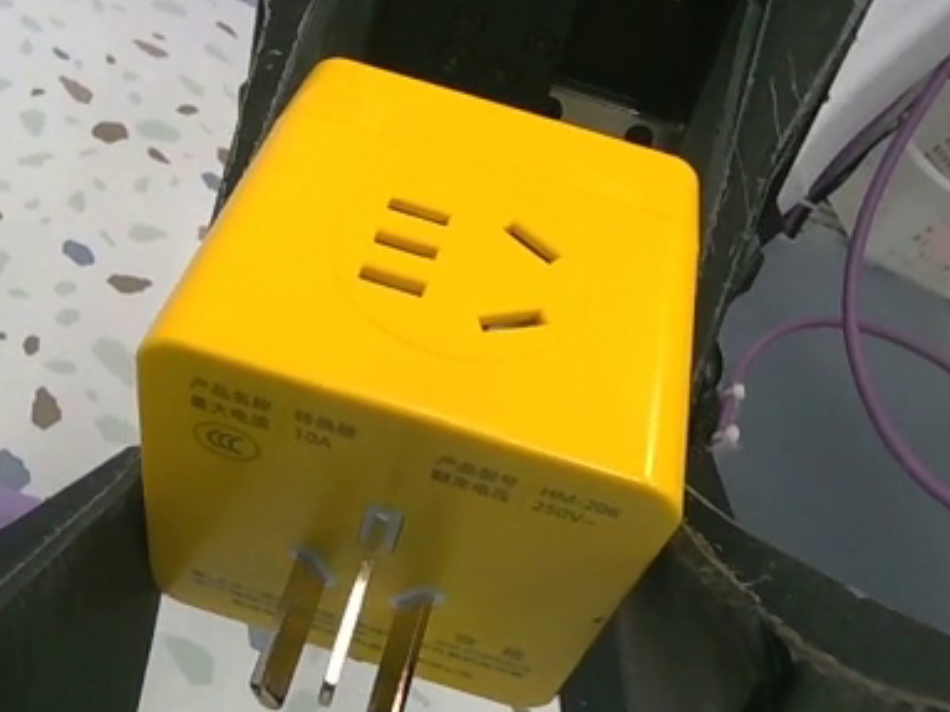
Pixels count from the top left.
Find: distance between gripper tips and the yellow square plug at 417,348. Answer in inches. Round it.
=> 2 in, roughly.
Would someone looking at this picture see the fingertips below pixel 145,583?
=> No.
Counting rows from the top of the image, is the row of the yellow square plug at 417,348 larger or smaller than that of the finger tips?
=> The row number is smaller for the yellow square plug at 417,348.
